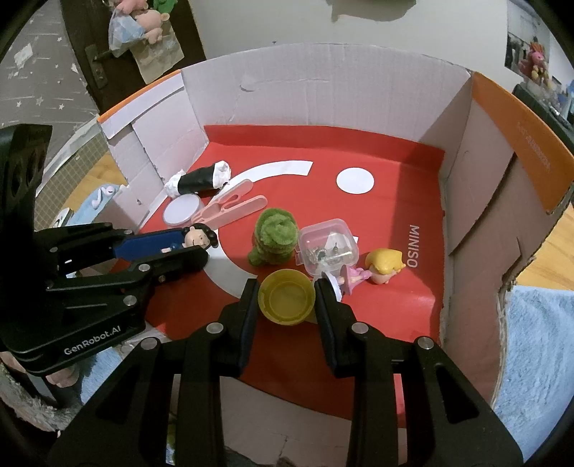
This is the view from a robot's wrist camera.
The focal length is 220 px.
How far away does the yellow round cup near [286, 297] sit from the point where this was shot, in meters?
0.115
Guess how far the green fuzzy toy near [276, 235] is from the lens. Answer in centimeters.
12.3
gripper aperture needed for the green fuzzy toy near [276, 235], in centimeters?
2.6
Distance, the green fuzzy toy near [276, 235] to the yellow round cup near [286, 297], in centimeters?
3.4
